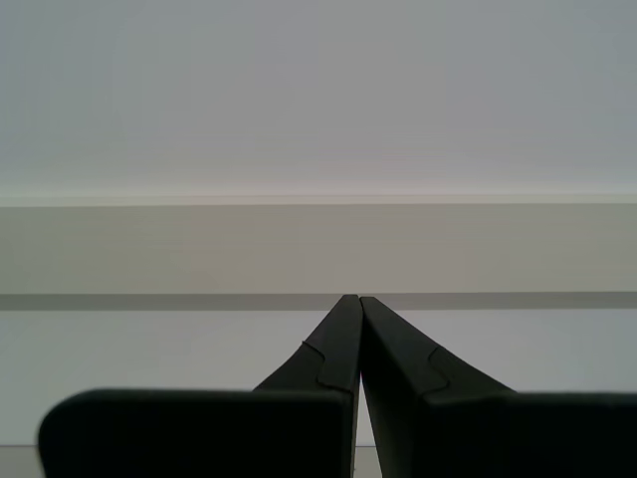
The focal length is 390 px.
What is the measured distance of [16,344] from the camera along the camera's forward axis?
541 mm

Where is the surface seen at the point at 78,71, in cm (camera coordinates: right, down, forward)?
(-26.2, -18.1, 42.3)

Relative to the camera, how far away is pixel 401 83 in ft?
1.41

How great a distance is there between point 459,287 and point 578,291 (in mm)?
161

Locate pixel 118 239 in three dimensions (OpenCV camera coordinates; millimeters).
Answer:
(-253, 4, 494)

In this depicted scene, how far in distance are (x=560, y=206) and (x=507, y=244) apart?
0.252 feet

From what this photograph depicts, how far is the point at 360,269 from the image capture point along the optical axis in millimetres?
506

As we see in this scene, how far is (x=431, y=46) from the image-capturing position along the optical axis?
41.5 centimetres

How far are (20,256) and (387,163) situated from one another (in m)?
0.48

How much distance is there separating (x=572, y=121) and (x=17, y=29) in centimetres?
61.8

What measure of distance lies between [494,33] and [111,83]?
0.42 m

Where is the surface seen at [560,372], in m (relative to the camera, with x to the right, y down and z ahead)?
(0.318, 0.179, 0.508)

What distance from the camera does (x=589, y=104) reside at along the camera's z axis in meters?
0.44

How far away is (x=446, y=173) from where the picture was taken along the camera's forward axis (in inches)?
18.72

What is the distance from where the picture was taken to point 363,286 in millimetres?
515

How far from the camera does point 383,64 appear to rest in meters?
0.42

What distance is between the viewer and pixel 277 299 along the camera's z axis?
1.714 feet

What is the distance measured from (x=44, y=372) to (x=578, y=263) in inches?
28.56
